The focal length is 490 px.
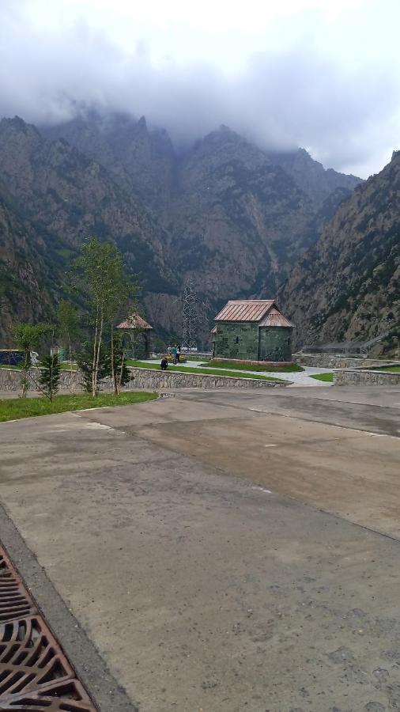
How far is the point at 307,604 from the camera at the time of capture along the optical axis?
416 centimetres

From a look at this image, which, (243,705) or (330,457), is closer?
(243,705)

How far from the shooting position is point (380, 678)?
3.25m

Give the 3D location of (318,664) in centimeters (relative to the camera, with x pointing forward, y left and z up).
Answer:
(339, -83, -214)

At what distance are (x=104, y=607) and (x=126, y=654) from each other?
2.18ft

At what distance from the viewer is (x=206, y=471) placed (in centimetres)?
867

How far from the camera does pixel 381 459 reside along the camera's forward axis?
9.67 metres

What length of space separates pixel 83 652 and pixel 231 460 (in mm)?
6144

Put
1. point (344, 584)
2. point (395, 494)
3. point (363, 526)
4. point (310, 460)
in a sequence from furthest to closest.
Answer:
point (310, 460) → point (395, 494) → point (363, 526) → point (344, 584)

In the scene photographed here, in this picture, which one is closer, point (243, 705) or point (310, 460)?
point (243, 705)

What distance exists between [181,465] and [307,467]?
2334mm

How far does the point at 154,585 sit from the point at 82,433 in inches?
314

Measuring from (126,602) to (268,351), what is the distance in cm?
4599

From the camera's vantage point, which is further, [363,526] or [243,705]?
[363,526]

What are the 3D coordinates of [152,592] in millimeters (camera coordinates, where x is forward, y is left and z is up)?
(4336, 419, -2109)

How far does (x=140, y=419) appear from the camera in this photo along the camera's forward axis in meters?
14.5

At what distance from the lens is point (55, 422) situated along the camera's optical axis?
13.7 m

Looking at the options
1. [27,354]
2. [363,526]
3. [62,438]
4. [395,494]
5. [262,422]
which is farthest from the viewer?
[27,354]

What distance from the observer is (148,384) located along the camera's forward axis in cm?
4456

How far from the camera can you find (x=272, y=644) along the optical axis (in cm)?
360

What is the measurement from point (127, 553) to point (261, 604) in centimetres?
164

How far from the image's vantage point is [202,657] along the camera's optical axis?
3455 millimetres

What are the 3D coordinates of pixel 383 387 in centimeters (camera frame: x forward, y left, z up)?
(2667, -1007, -171)
